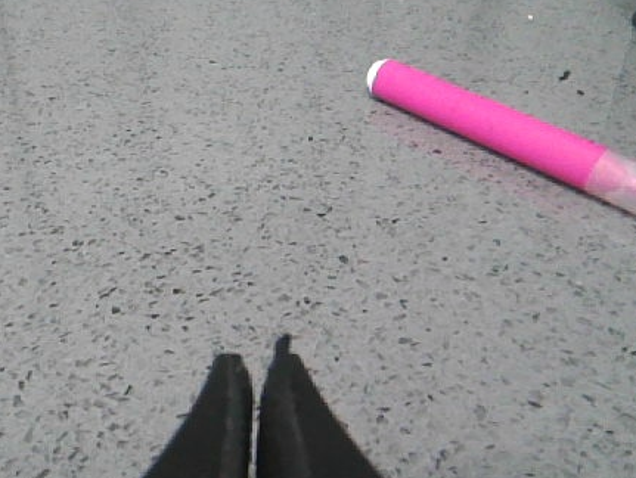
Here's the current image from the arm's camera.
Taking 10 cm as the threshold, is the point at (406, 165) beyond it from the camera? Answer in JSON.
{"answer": true}
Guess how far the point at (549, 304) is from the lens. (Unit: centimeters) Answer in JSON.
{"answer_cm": 20.5}
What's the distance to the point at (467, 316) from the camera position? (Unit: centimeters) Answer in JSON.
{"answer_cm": 20.0}
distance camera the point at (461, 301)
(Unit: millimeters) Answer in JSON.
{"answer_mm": 204}
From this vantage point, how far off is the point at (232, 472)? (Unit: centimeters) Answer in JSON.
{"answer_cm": 8.0}
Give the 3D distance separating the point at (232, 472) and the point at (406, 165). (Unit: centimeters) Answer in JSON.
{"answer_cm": 19.2}
